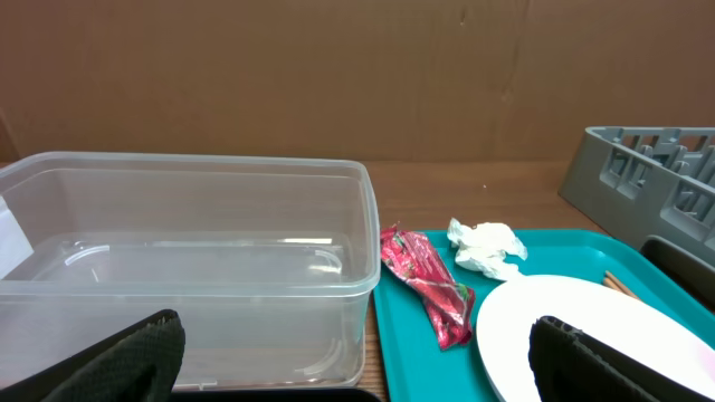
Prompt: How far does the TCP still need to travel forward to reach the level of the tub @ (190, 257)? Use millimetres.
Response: The approach-axis offset between the TCP and the tub @ (190, 257) is 240 millimetres.

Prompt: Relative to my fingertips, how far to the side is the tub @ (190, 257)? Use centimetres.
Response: Centering the tool tip on the tub @ (190, 257) calls for a sideways translation of 17.4 centimetres left.

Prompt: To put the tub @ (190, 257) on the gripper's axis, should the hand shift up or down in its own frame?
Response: To aim directly at the tub @ (190, 257), the end effector must shift, in its own frame, down.

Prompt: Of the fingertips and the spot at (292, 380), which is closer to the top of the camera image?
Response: The fingertips are nearer the top of the camera image than the spot at (292, 380).

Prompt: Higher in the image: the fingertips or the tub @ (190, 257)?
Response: The tub @ (190, 257) is higher in the image.

